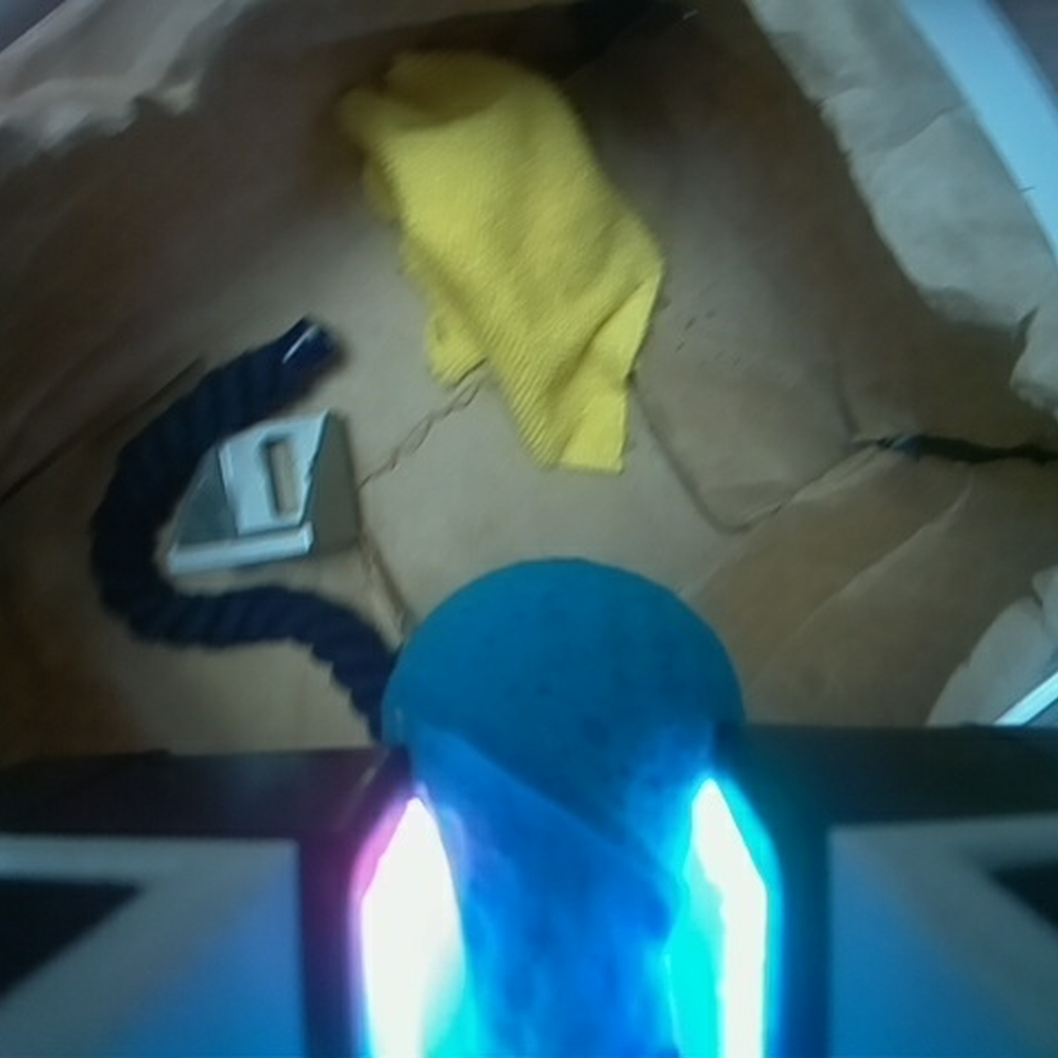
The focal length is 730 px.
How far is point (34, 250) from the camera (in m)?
0.178
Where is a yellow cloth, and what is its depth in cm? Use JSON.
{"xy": [512, 254], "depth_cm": 20.0}
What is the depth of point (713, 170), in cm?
23.0
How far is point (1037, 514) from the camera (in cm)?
13.9
